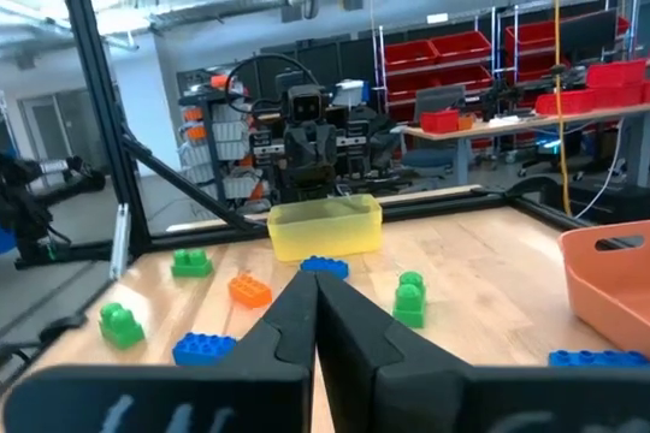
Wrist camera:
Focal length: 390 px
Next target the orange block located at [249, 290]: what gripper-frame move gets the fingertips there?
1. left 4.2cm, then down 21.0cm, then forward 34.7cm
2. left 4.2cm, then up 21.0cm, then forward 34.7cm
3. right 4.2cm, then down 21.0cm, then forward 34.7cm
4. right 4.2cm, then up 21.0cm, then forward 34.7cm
1
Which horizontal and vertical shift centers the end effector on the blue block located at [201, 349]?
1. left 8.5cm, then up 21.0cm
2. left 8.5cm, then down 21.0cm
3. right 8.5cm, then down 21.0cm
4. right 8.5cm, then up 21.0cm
2
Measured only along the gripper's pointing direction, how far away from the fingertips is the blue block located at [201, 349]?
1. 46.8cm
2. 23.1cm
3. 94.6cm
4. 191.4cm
2
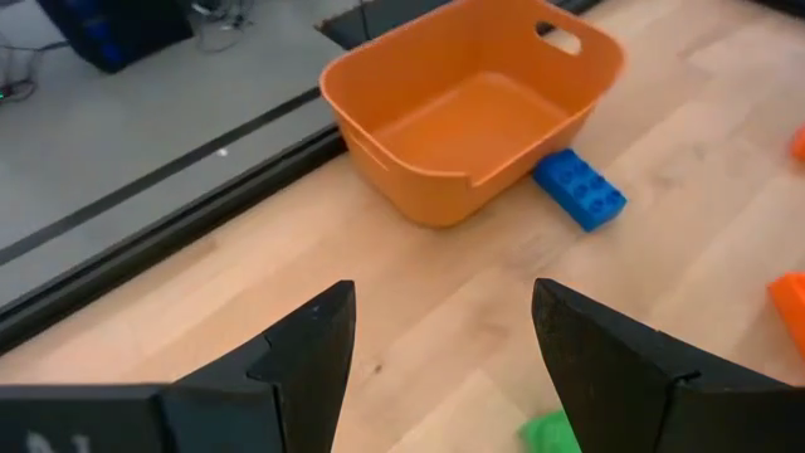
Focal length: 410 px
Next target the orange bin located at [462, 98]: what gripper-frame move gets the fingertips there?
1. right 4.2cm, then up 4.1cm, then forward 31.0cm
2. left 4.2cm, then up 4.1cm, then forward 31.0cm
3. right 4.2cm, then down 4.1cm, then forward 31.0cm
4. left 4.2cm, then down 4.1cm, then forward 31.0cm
1
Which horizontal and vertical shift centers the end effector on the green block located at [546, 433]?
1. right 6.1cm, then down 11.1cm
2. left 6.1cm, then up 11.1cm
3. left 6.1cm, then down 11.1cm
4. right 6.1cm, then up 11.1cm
1
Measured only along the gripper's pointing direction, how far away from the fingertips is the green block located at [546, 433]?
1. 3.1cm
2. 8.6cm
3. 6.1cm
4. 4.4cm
3
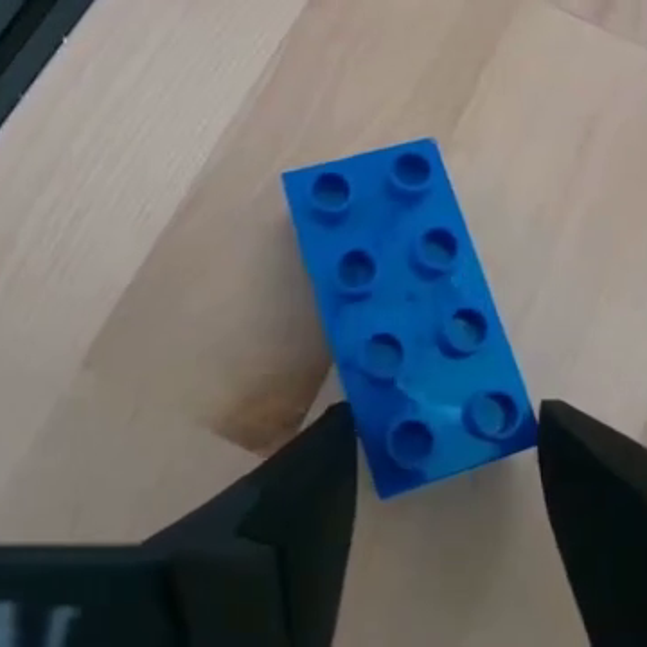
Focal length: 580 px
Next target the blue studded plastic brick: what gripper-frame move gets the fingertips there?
left 0.5cm, then up 1.7cm, then forward 0.2cm
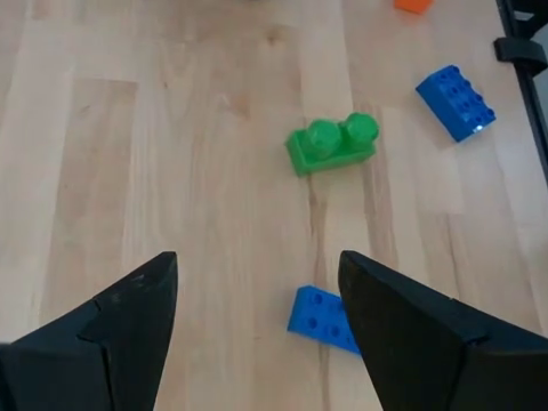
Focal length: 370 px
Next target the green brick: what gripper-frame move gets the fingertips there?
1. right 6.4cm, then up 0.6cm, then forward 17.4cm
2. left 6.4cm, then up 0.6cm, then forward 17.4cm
1
